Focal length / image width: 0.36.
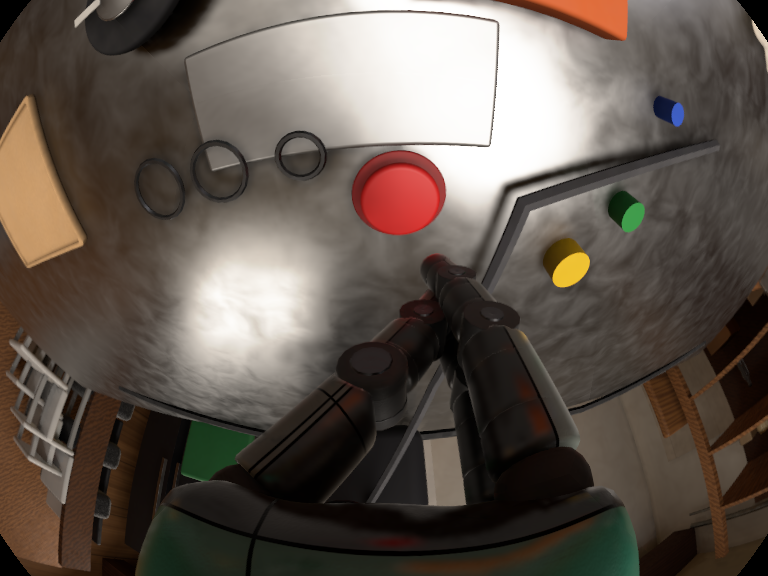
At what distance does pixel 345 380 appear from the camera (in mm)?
69

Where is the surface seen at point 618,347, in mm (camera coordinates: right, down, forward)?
(506, 128, 431)

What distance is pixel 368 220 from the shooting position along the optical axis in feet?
0.673

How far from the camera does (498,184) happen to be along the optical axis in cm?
20.3

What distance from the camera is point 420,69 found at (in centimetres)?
13.6

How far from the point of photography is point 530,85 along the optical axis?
143mm

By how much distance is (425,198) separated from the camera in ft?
0.631

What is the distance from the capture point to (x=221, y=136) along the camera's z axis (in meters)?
0.157

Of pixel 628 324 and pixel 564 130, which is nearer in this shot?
pixel 564 130

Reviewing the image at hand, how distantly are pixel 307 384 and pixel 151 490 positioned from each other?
3391mm

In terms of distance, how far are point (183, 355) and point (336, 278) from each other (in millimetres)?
349

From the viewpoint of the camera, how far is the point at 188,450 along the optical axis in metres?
1.378

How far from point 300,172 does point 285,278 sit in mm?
116

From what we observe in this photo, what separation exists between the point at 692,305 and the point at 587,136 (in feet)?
2.064

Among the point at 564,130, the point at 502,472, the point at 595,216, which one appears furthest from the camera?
the point at 595,216

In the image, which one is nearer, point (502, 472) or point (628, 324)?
point (502, 472)

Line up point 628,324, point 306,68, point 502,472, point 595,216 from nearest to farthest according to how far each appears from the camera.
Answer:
1. point 502,472
2. point 306,68
3. point 595,216
4. point 628,324

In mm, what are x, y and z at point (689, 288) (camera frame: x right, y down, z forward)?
(632, 1, 312)

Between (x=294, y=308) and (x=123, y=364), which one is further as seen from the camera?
(x=123, y=364)

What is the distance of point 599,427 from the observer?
261.7cm

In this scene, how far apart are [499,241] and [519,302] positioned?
119 mm

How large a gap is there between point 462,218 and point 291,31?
198 mm

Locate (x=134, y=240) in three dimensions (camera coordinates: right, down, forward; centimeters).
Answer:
(-28.3, -5.4, 21.8)
